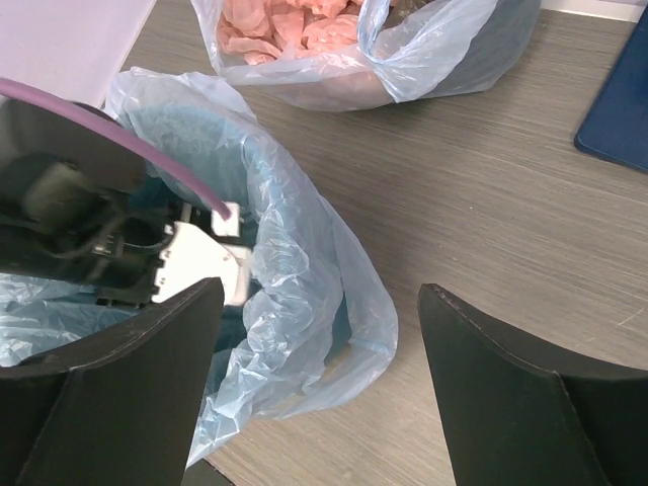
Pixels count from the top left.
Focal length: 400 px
**Question:** How far is the trash bag at 453,46 from the end of the gripper fingers? Roughly is fine.
**Answer:** 230 mm

